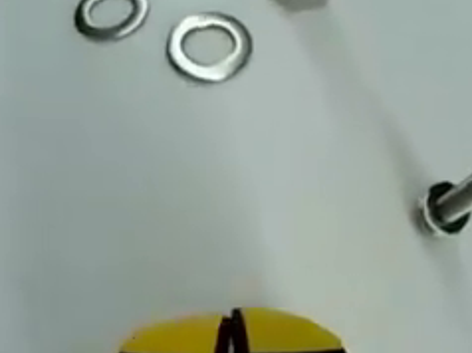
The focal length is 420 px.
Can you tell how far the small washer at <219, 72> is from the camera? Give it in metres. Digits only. 0.171
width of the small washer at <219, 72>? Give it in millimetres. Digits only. 36
